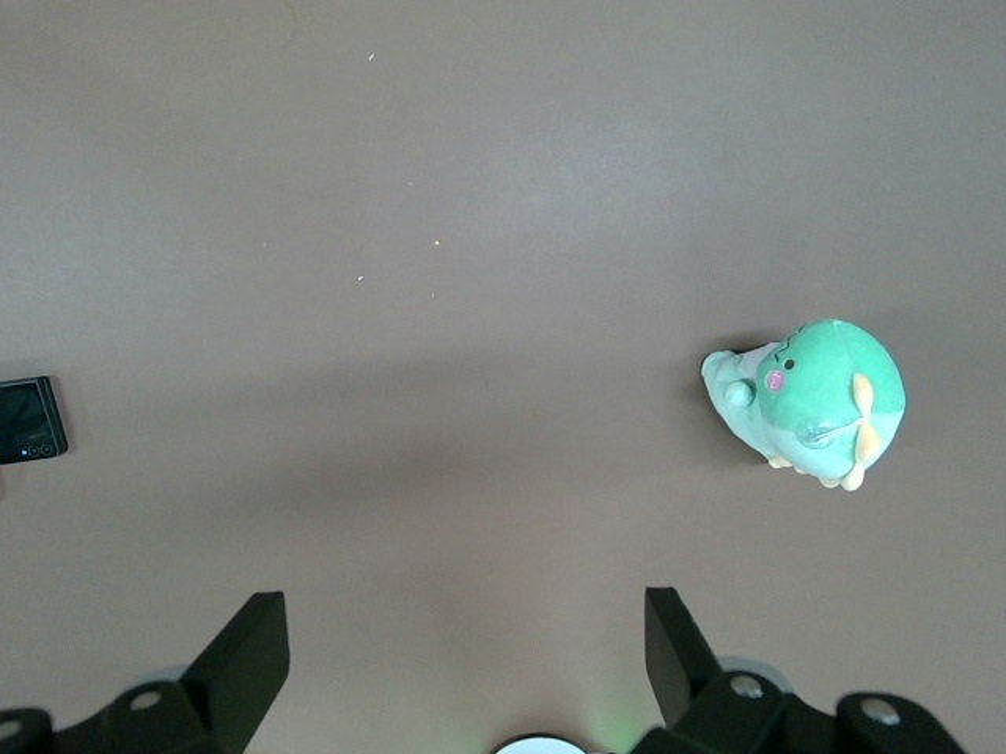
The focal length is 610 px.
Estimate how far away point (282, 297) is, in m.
0.602
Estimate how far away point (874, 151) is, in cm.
57.5
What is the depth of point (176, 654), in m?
0.678
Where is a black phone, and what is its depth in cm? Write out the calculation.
Location: (33, 435)
Edges: (24, 379), (35, 460)
Apparent size = sqrt((35 - 24)^2 + (460 - 379)^2) = 82 px
Real size: about 8.4 cm
Depth = focal length * real size / apparent size = 610 * 8.4 / 82 = 62.5 cm
